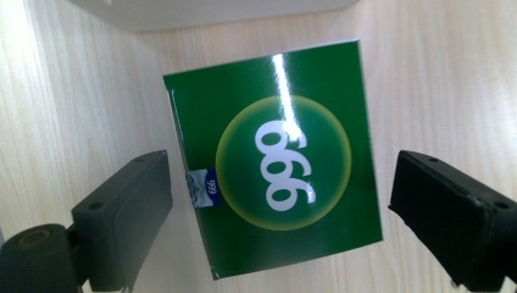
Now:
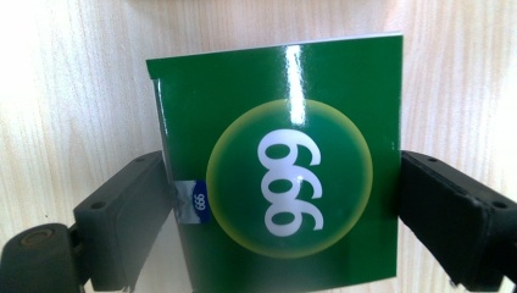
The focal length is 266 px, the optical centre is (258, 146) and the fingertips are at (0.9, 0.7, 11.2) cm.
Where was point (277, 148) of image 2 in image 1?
[270, 136]
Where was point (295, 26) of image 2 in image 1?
[278, 43]
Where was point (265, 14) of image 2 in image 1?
[251, 36]
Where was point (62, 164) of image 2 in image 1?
[82, 180]
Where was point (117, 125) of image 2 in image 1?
[130, 142]
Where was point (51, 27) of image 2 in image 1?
[71, 63]
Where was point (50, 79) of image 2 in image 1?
[70, 107]
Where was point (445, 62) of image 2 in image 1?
[410, 64]
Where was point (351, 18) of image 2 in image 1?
[325, 33]
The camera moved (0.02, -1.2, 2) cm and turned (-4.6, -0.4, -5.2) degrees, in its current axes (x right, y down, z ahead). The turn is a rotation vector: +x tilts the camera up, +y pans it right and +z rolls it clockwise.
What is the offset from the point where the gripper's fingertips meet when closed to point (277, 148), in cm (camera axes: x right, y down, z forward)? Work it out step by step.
Same point in image 1: (270, 136)
Lens distortion: small
Corrected for the turn = (270, 136) rotated by (4.6, 0.4, 5.2) degrees = (274, 116)
Disparity in y = 116 - 148 = -32 px
Pixels from centre = 116 - 146 = -30 px
Depth = (focal length * move down - pixels from centre * move ahead) / disparity = (266 * (-1.2) - (-30) * 2) / (-32) = (-319.2 - (-60)) / (-32) = -259.2 / (-32) = 8.1 cm
Right of the camera = (x - centre x) * depth / focal length = (277 - 258) * 8.1 / 266 = 0.6 cm
Down from the camera = (y - centre y) * depth / focal length = (148 - 146) * 8.1 / 266 = 0.1 cm
Offset = (right, down, depth) - fingertips = (0.6, 0.1, 8.1) - (0.9, 0.7, 11.2) = (-0.3, -0.6, -3.1) cm
Would closing now pinch that exact spot? maybe
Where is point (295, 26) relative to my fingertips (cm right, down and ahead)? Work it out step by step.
Same point in image 1: (278, 43)
Lens distortion: small
Corrected for the turn = (278, 43) rotated by (4.6, 0.4, 5.2) degrees = (291, 20)
Disparity in y = 20 - 26 = -6 px, too small to triangulate
Estimated depth: about 14.9 cm
Right of the camera = (x - centre x) * depth / focal length = (295 - 258) * 14.9 / 266 = 2.1 cm
Down from the camera = (y - centre y) * depth / focal length = (26 - 146) * 14.9 / 266 = -6.7 cm
Offset = (right, down, depth) - fingertips = (2.1, -6.7, 14.9) - (0.9, 0.7, 11.2) = (1.2, -7.4, 3.7) cm
Would closing now pinch that exact spot? no
